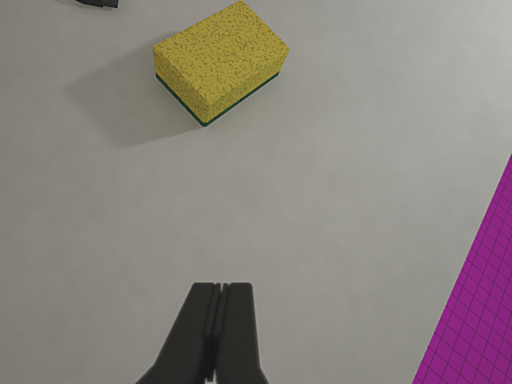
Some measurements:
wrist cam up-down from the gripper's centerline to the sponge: up 0.088 m
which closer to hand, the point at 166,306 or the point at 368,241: the point at 166,306
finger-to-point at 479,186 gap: 0.320 m
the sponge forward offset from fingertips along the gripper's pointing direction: 0.169 m
